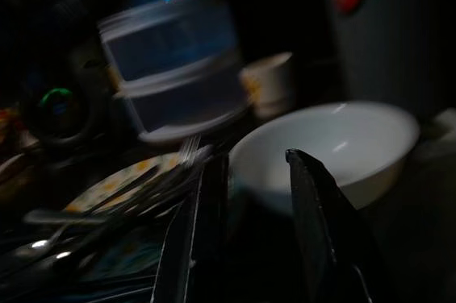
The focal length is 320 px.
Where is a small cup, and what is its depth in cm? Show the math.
Pixel: (270, 83)
Edge pixels: (249, 95), (293, 78)
Apparent size = sqrt((293 - 249)^2 + (95 - 78)^2) = 47 px
Real size: about 7.6 cm
Distance = focal length * real size / apparent size = 320 * 7.6 / 47 = 51.7 cm
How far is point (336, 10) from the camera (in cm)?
36.5
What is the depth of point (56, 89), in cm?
58.5
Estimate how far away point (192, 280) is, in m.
0.061
